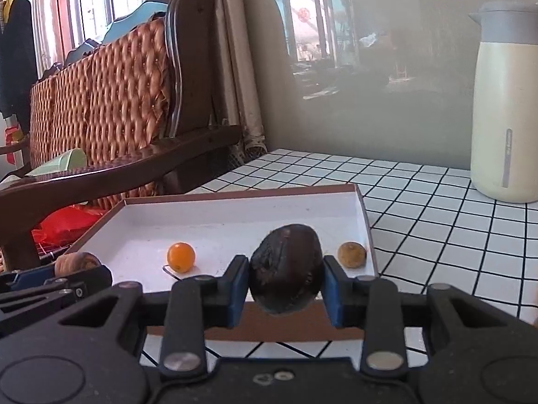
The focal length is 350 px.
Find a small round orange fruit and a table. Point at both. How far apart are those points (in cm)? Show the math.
Small round orange fruit: pixel (181, 256), depth ~ 34.9 cm
Table: pixel (455, 238), depth ~ 35.6 cm
Offset in the image plane ~ 30.4 cm
Depth offset = 35.6 - 34.9 = 0.7 cm
Distance = sqrt(offset in the image plane**2 + depth offset**2) = sqrt(30.4**2 + 0.7**2) = 30.4 cm
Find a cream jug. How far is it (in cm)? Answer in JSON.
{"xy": [515, 107], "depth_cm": 35.9}
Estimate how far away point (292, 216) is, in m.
0.440
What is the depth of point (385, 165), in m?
0.593
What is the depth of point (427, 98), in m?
0.564
